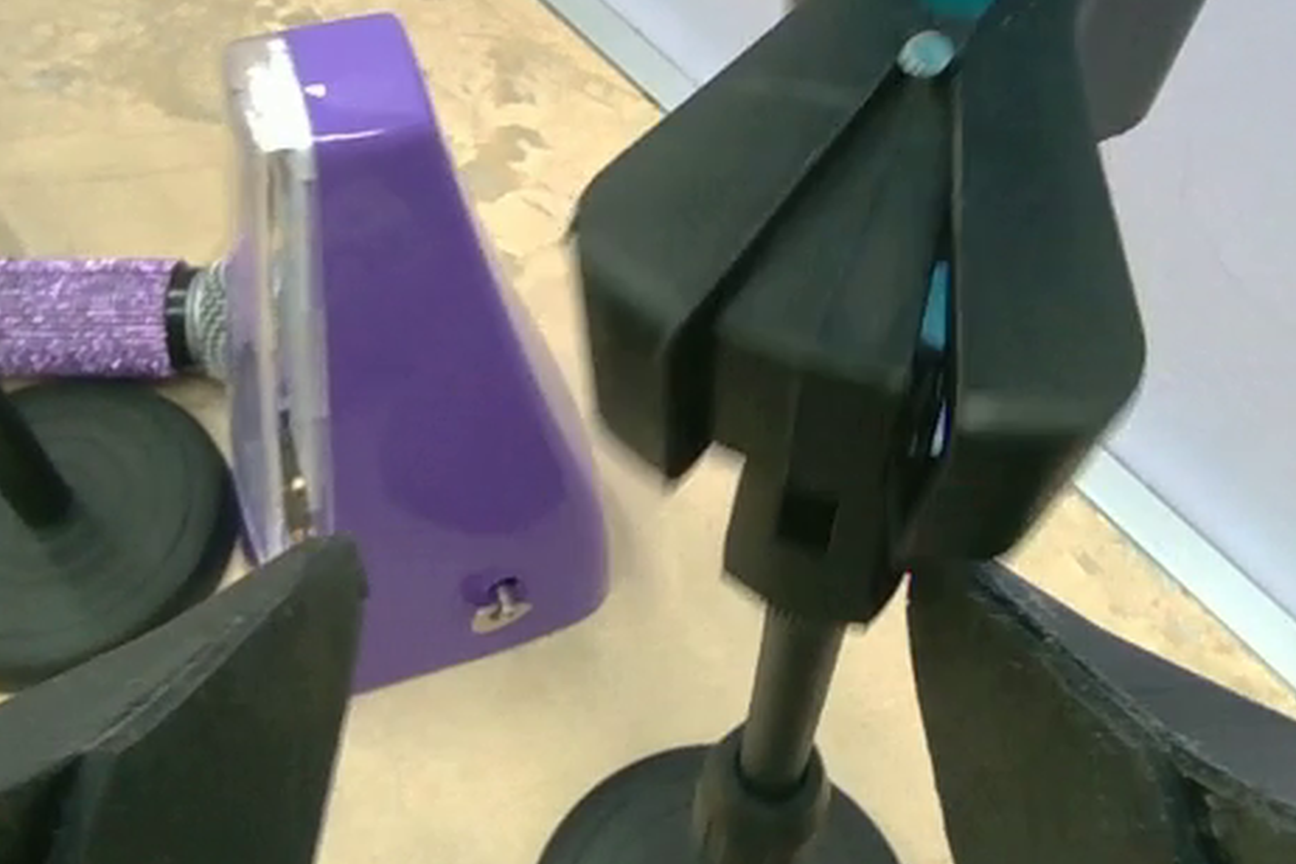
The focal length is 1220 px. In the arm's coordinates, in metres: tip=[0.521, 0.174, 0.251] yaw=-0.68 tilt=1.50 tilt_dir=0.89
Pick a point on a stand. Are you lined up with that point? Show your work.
Stand: at (57, 528)
Spot straight below the gripper: (621, 627)
Offset right in the image ~ -0.167 m
Offset up in the image ~ 0.138 m
Image right, in the arm's axes = (cos(yaw), sin(yaw)) = (cos(-0.68), sin(-0.68)) = (0.778, -0.629)
Image up, in the arm's axes = (-sin(yaw), cos(yaw)) = (0.629, 0.778)
Move = offset right * image right + offset up * image up = -0.167 * (0.778, -0.629) + 0.138 * (0.629, 0.778) = (-0.043, 0.212) m
New position = tip + move = (0.521, 0.174) + (-0.043, 0.212) = (0.478, 0.386) m
Distance to move = sqrt((-0.043)**2 + 0.212**2) = 0.216 m
Lined up (within 0.02 m)? 0.216 >= 0.02, so no
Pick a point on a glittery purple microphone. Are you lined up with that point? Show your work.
Glittery purple microphone: at (82, 318)
Spot straight below the gripper: (621, 627)
Offset right in the image ~ -0.171 m
Offset up in the image ~ 0.203 m
Image right, in the arm's axes = (cos(yaw), sin(yaw)) = (cos(-0.68), sin(-0.68)) = (0.778, -0.629)
Image up, in the arm's axes = (-sin(yaw), cos(yaw)) = (0.629, 0.778)
Move = offset right * image right + offset up * image up = -0.171 * (0.778, -0.629) + 0.203 * (0.629, 0.778) = (-0.005, 0.265) m
New position = tip + move = (0.521, 0.174) + (-0.005, 0.265) = (0.516, 0.439) m
Distance to move = sqrt((-0.005)**2 + 0.265**2) = 0.265 m
Lined up (within 0.02 m)? 0.265 >= 0.02, so no
